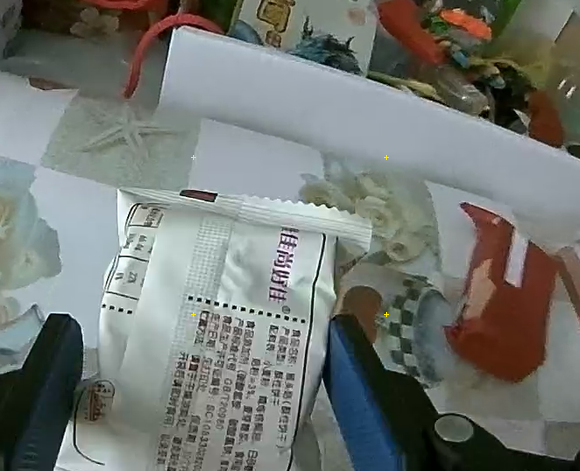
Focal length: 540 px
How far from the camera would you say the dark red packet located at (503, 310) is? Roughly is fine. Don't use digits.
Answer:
two hundred nineteen millimetres
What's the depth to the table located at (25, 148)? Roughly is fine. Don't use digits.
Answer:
two hundred two millimetres
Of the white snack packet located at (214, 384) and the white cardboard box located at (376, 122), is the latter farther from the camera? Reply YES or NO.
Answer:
YES
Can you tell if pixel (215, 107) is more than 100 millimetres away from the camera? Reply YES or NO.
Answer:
YES
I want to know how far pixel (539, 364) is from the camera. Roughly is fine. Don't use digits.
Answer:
two hundred fifteen millimetres
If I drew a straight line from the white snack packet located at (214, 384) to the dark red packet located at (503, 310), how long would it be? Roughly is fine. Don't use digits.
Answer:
one hundred fifty-five millimetres
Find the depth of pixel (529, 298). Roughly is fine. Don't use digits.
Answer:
two hundred twenty-seven millimetres
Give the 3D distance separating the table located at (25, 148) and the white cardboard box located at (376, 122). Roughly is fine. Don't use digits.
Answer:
one hundred seventy-four millimetres
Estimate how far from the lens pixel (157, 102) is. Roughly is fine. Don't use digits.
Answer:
two hundred sixty-five millimetres
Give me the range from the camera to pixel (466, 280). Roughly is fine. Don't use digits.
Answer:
two hundred forty-seven millimetres
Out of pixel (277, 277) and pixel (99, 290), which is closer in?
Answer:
pixel (277, 277)
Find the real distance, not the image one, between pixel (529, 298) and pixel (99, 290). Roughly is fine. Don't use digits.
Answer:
one hundred eighty-three millimetres
